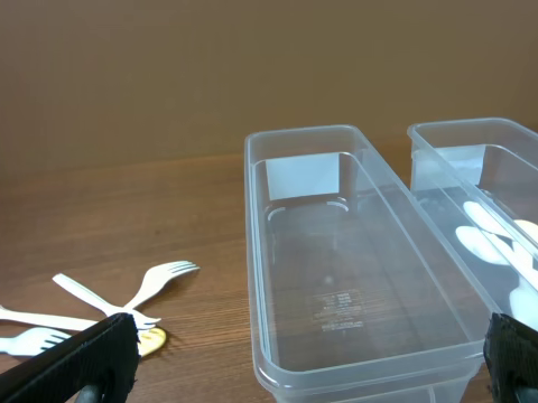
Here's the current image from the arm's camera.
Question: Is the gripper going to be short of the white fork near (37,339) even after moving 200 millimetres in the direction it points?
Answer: No.

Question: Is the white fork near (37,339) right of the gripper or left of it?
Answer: Left.

